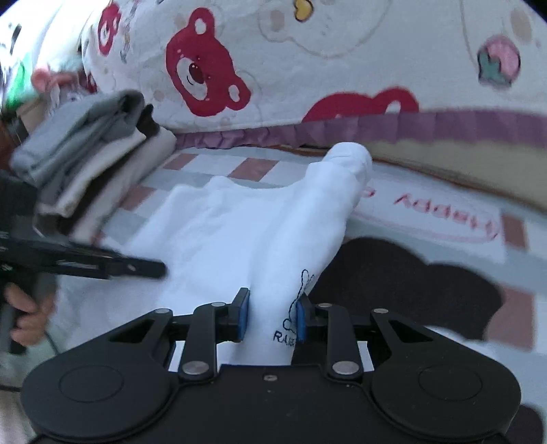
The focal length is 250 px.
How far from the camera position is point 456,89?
0.730ft

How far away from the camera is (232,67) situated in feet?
1.31

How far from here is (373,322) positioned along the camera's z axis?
3.22 inches

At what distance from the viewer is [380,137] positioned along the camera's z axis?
1.121ft

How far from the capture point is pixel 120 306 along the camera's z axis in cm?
26.9

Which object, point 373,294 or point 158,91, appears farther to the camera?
point 158,91

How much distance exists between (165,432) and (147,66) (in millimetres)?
726

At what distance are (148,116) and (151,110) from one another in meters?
0.01

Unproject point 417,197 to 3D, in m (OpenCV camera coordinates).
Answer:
(0.198, -0.050, 0.299)

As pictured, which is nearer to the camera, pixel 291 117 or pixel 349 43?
pixel 349 43

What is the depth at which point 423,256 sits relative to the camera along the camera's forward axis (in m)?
0.23

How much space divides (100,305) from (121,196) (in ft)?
0.83

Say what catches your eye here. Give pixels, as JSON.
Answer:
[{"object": "small blue rabbit embroidery", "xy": [292, 312]}]

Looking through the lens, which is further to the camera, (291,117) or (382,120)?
(291,117)

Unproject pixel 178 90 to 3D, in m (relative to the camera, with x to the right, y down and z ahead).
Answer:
(-0.219, -0.346, 0.511)

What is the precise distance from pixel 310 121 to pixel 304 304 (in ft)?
1.21

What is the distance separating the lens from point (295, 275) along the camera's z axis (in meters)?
0.14

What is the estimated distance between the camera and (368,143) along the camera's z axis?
1.197 ft
